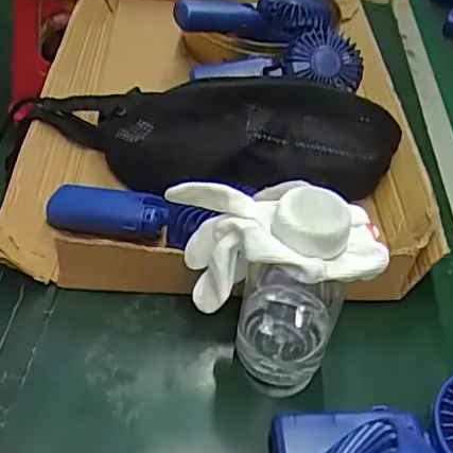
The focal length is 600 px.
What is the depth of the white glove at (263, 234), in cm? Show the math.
Endpoints: (184, 260), (370, 220)
Physical span ≈ 11.6 cm
Apparent span = sqrt((370 - 184)^2 + (260 - 220)^2) = 190 px
Distance = focal length * physical span / apparent span = 600 * 11.6 / 190 = 36.6 cm
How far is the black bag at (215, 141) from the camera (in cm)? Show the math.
Endpoints: (33, 115), (400, 129)
Physical span ≈ 34.1 cm
Apparent span = sqrt((400 - 33)^2 + (129 - 115)^2) = 367 px
Distance = focal length * physical span / apparent span = 600 * 34.1 / 367 = 55.7 cm
